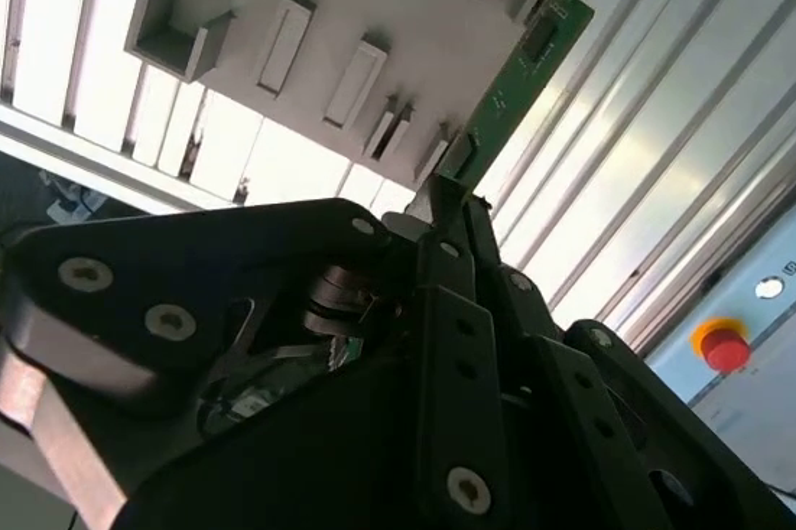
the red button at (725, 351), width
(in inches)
around 1.1 inches

